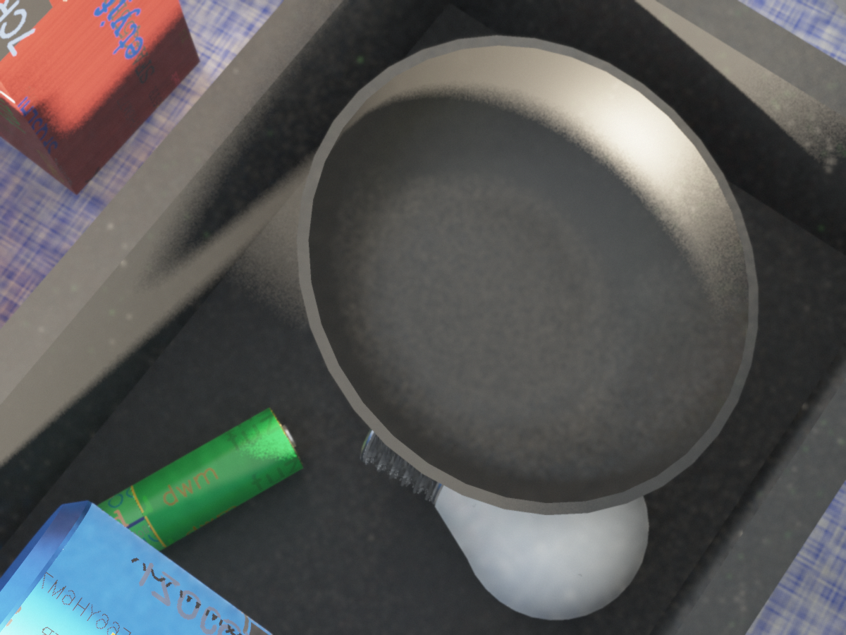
> the depth at the bowl at (527, 275)?
a: 207 mm
b: 387 mm
b
> Would you say pixel (521, 33) lies more than 350 mm from where the camera is?
a: Yes
b: No
a
> Please report the distance between the lens and pixel (173, 156).
a: 242 mm
b: 569 mm
c: 371 mm
d: 158 mm
c
> What depth would a depth sensor at the camera report for pixel (765, 444)?
a: 880 mm
b: 198 mm
c: 417 mm
c
> Looking at this photo, what's the depth of pixel (170, 63)?
a: 446 mm
b: 189 mm
c: 290 mm
a
> Q: distance between pixel (521, 33) and the bowl at (527, 275)?
a: 105 mm
b: 63 mm
a
